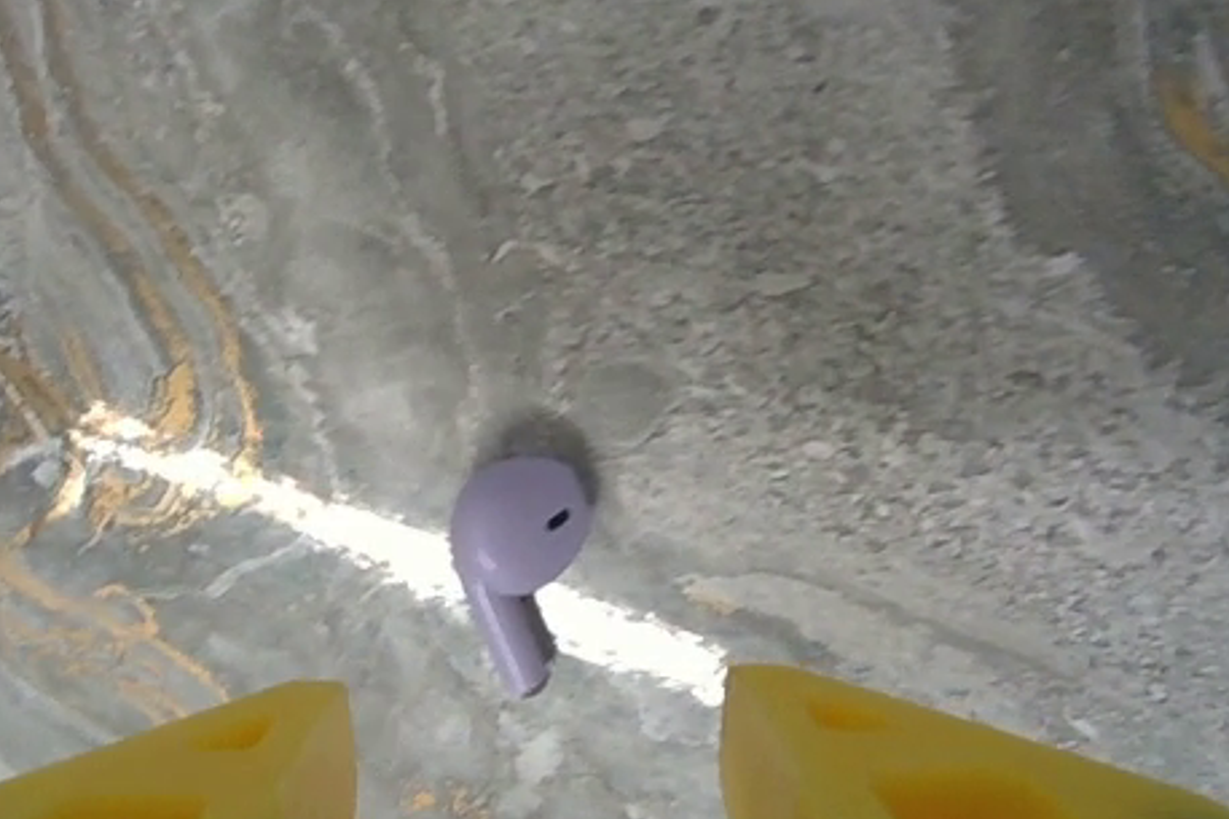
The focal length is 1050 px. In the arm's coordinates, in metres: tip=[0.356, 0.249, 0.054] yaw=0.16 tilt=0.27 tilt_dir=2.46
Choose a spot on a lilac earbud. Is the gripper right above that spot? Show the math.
Lilac earbud: at (516, 543)
Where the gripper would land: (586, 538)
Offset right in the picture: about -0.009 m
Offset up in the picture: about -0.001 m
Picture right, in the arm's axes = (cos(yaw), sin(yaw)) = (cos(0.16), sin(0.16)) = (0.987, 0.159)
Picture up, in the arm's axes = (-sin(yaw), cos(yaw)) = (-0.159, 0.987)
Move = offset right * picture right + offset up * picture up = -0.009 * (0.987, 0.159) + (-0.001) * (-0.159, 0.987) = (-0.009, -0.002) m
Target = tip + move = (0.356, 0.249) + (-0.009, -0.002) = (0.347, 0.247) m
Distance to move = sqrt((-0.009)^2 + (-0.002)^2) = 0.009 m
Lined up (within 0.02 m)? 0.009 < 0.02, so yes
